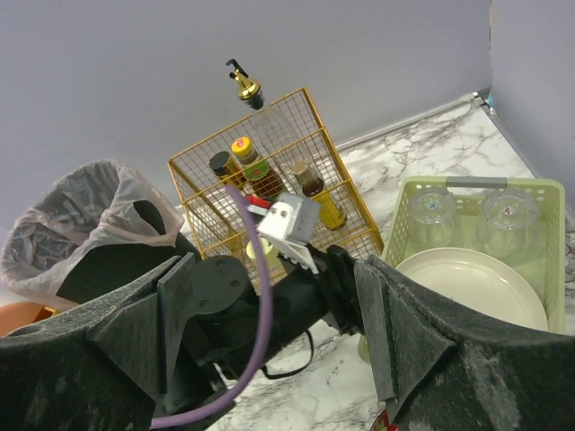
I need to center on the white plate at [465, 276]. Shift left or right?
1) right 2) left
1

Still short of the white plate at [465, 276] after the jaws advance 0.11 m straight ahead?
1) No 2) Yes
2

